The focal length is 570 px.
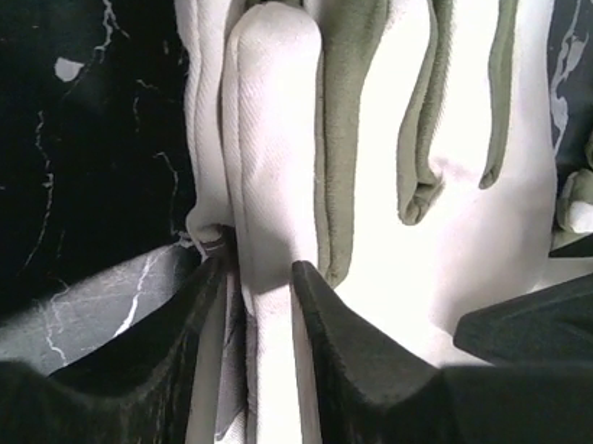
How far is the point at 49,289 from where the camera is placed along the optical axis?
137 mm

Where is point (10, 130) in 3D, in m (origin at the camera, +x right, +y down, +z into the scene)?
(-0.062, -0.020, 0.118)

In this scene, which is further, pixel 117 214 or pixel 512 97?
pixel 512 97

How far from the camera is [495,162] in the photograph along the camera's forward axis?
7.44 inches

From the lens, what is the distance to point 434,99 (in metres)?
0.157

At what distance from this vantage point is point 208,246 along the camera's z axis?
0.144 metres

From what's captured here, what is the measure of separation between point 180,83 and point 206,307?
6.1cm

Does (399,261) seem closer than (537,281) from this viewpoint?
Yes

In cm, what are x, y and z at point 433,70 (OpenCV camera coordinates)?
(3.7, -4.1, 15.3)

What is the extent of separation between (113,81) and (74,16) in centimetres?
1.7

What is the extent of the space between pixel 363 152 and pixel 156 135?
5.3 cm

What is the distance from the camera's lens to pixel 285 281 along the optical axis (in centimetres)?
14.8

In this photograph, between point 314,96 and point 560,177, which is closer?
point 314,96

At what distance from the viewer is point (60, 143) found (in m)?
0.125

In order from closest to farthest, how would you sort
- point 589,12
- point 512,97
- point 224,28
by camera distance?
point 224,28
point 512,97
point 589,12

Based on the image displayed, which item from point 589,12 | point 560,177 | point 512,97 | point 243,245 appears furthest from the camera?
point 560,177

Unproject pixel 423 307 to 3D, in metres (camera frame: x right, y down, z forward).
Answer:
(0.046, 0.031, 0.211)

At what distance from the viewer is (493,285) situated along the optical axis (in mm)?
215

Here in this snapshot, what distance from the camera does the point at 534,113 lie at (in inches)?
7.64

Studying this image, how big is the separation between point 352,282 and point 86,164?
0.090 metres

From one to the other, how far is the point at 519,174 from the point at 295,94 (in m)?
0.110

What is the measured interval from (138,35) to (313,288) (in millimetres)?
70

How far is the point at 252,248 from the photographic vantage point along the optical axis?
138 mm
